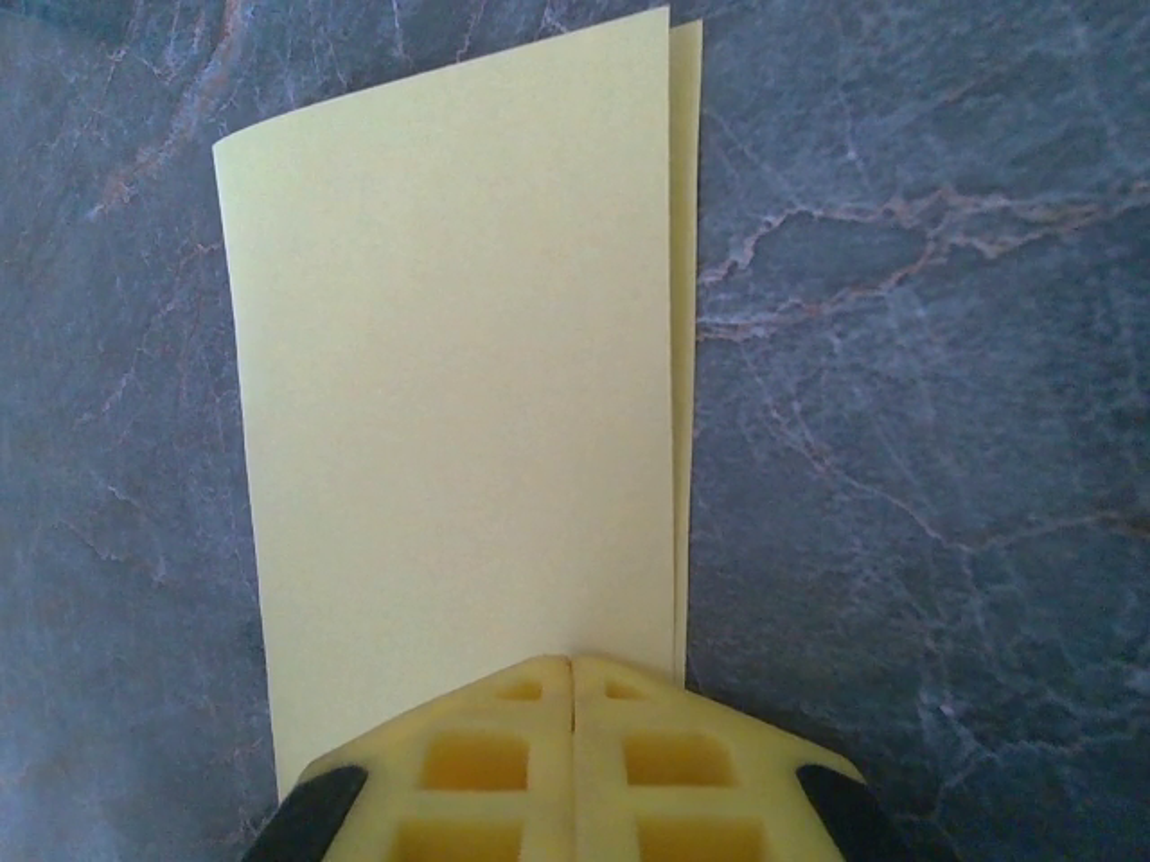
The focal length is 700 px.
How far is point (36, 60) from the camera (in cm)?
14.5
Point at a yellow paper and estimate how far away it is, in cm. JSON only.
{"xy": [450, 234], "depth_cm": 7.6}
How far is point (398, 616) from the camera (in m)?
0.091
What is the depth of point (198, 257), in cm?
11.2
